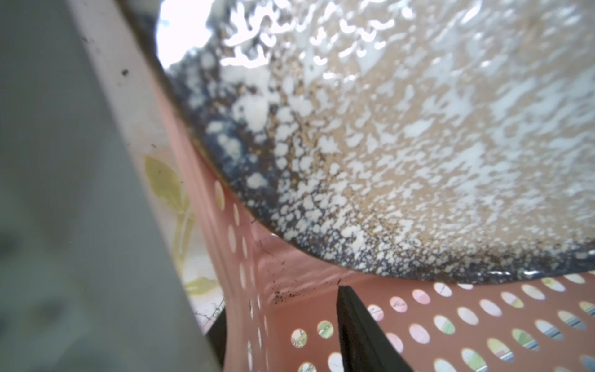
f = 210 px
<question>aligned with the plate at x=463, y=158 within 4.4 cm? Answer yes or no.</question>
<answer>no</answer>
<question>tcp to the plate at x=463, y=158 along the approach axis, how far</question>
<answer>~0.006 m</answer>
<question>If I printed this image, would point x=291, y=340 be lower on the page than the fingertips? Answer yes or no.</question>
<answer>yes</answer>
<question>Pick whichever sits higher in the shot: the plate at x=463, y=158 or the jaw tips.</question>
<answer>the plate at x=463, y=158</answer>
